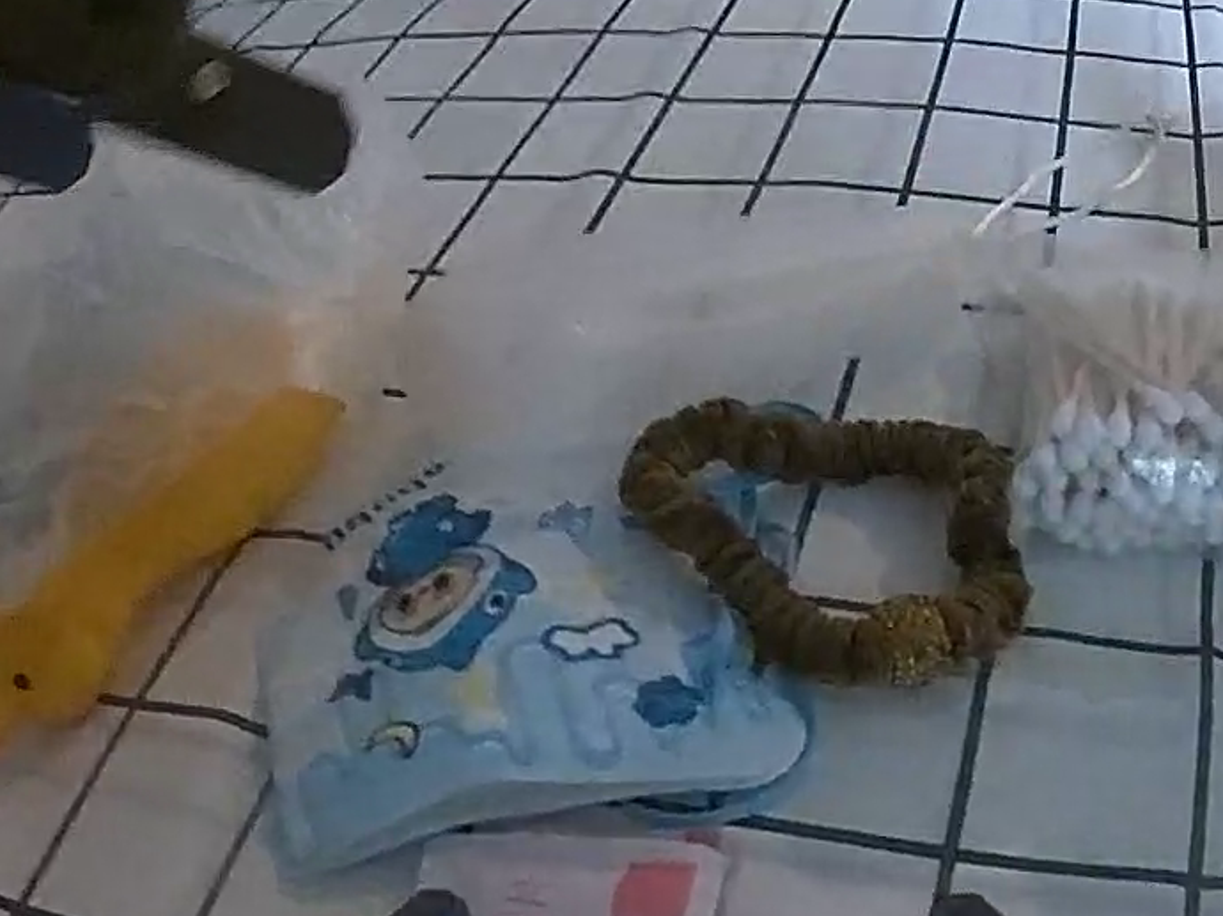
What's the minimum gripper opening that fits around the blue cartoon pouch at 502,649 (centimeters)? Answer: roughly 8.8 centimeters
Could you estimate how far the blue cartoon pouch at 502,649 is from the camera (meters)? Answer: roughly 0.224 meters
